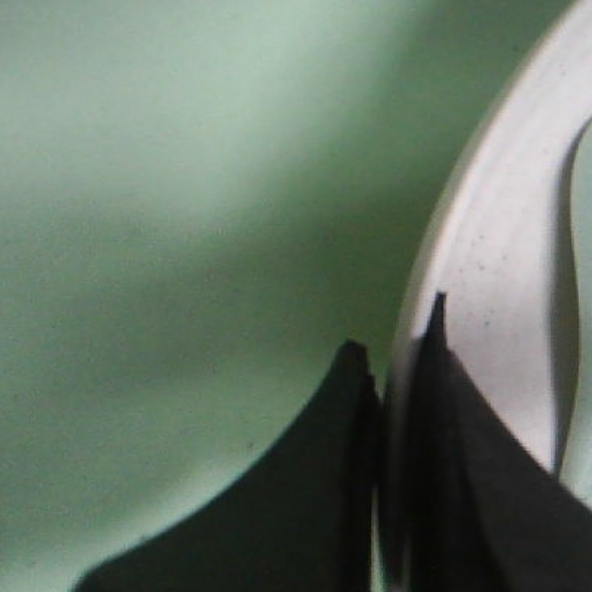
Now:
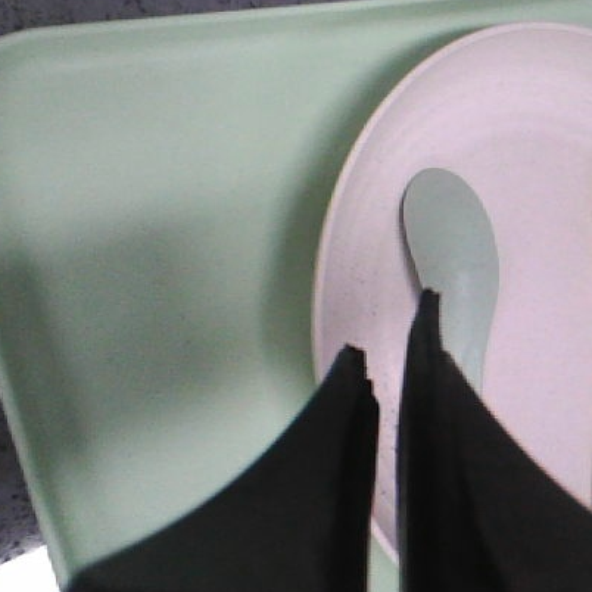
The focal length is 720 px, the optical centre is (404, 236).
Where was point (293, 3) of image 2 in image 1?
out of view
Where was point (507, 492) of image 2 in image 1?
on the gripper
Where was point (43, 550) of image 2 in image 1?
out of view
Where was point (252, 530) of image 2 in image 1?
on the gripper
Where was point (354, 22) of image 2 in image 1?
out of view
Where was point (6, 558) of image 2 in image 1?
out of view
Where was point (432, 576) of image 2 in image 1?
on the gripper
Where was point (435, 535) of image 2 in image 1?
on the gripper
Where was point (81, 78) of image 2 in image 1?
out of view
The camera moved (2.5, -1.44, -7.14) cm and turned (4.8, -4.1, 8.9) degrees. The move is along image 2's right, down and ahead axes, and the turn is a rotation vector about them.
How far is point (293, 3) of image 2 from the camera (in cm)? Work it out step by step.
In image 1: out of view, so can't triangulate
Depth by eye ≈ 25.0 cm
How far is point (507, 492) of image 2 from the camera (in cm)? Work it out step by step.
In image 1: it moves with the camera, so can't triangulate
Depth by eye ≈ 7.3 cm
